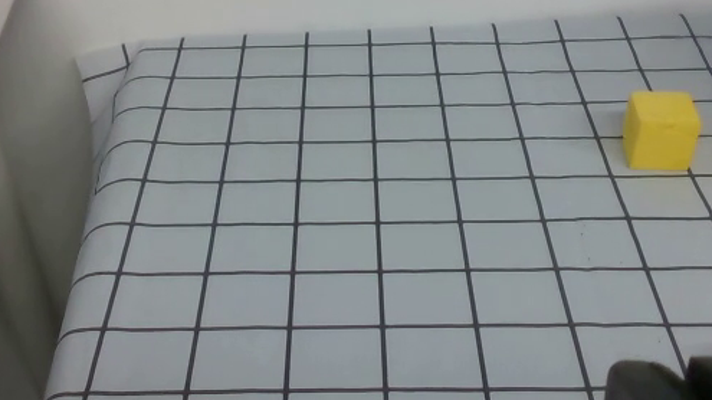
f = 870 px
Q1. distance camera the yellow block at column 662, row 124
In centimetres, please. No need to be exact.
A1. That's 58cm.

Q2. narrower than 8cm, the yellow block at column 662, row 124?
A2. Yes.

